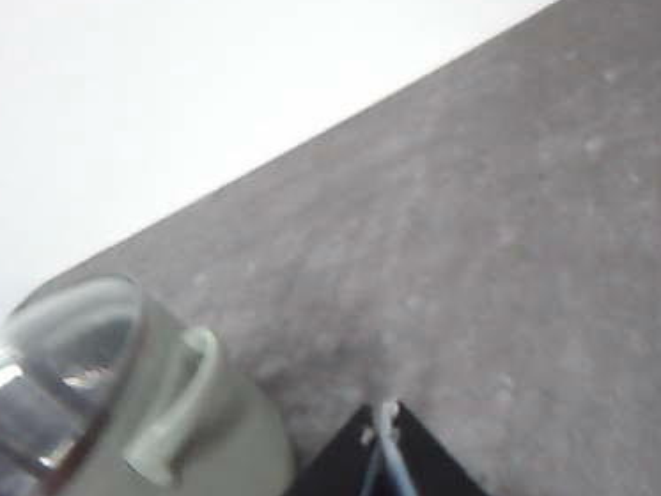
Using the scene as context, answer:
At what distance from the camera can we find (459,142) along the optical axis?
0.654 m

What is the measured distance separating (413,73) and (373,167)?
157mm

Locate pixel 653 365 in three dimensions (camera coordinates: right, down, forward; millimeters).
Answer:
(147, 54, 356)

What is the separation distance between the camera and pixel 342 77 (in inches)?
33.51

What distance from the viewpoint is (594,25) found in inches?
25.85

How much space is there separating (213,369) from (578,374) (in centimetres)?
17.5

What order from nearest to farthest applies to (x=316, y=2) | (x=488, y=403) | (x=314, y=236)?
(x=488, y=403), (x=314, y=236), (x=316, y=2)

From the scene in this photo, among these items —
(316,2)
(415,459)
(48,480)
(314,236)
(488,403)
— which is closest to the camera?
(415,459)

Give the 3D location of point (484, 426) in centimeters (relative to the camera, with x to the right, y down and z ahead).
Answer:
(7.8, 9.0, 39.6)

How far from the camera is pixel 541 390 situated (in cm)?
38.9

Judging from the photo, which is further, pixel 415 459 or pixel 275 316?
pixel 275 316

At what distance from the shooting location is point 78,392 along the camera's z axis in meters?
0.492

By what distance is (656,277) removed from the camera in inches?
15.60

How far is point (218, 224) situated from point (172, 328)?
0.478m

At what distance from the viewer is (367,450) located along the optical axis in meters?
0.109

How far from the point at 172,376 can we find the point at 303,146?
0.551m

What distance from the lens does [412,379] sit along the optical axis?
46.0 cm

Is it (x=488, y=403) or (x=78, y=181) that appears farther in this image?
(x=78, y=181)

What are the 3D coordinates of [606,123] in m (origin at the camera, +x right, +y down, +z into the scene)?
(0.187, -0.085, 0.535)

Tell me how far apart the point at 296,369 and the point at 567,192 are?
8.51 inches

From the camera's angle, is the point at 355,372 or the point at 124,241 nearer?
the point at 355,372

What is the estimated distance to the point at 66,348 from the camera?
488 millimetres

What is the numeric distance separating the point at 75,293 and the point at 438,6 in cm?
47.5
